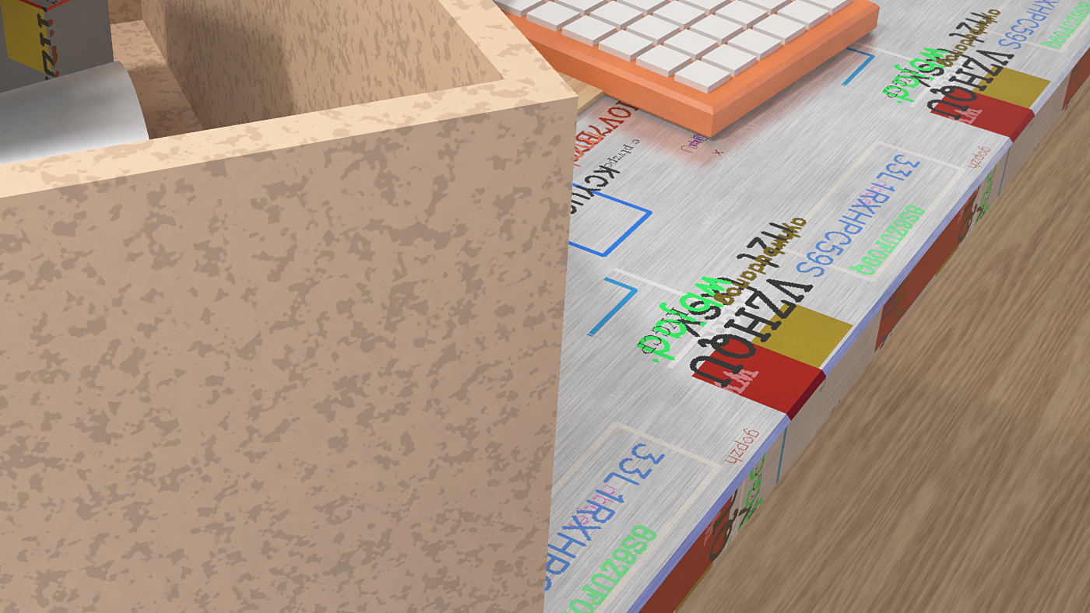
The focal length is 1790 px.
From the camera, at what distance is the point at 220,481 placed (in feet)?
1.299

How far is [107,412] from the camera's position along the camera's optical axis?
0.373 m

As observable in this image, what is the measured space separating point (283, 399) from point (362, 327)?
0.077 feet

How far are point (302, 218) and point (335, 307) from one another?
0.082 feet

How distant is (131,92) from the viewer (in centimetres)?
57.3

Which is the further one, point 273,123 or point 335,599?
point 335,599

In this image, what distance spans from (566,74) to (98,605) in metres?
0.390

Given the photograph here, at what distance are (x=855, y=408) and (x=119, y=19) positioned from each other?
1.199m

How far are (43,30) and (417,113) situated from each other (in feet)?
0.956

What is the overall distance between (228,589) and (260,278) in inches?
3.39

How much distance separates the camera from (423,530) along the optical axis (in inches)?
16.97

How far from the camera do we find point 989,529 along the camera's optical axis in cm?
168.2

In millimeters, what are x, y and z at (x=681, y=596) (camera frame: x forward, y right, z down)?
(530, 40, 86)

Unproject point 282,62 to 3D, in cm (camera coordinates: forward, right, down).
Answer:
(55.3, -8.1, -7.5)

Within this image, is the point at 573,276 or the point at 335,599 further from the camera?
the point at 573,276

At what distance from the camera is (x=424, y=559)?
437 mm

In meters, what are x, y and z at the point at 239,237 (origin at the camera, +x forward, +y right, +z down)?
(0.362, -0.062, -0.014)

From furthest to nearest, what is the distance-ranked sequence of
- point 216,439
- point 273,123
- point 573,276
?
point 573,276 → point 216,439 → point 273,123

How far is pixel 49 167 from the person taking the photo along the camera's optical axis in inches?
13.55

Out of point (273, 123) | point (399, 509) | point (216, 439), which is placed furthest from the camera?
point (399, 509)

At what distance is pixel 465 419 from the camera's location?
1.365 ft

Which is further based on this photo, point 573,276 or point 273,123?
point 573,276

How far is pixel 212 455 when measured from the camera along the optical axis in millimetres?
391
